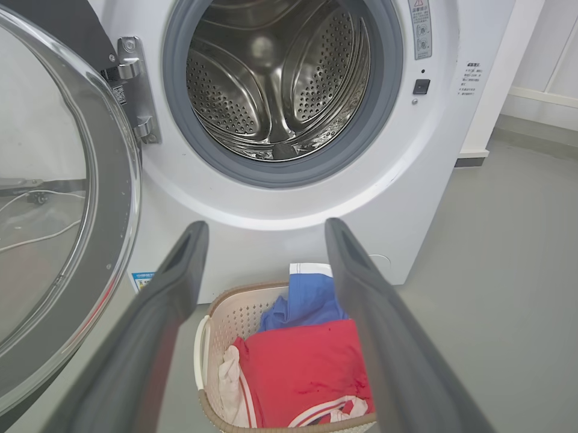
> Estimate the distance that separates the spot at pixel <110, 216> and the spot at pixel <201, 56>. Report lengths in millimetres. Roughly is fine.
Roughly 545 millimeters
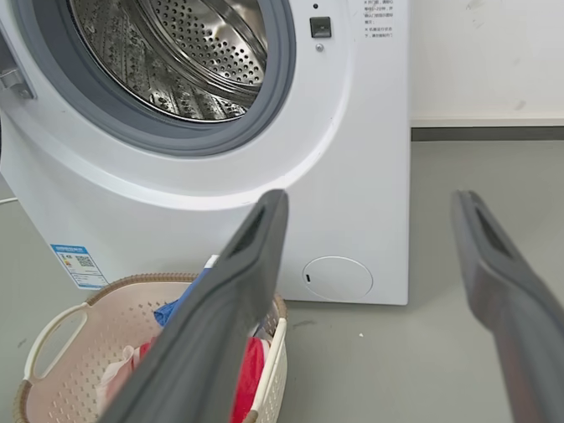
> Estimate the distance that separates the spot at pixel <427, 310> and the spot at pixel <15, 109>. Report lengths in millimetres. Roughly is fine.
Roughly 695 millimeters
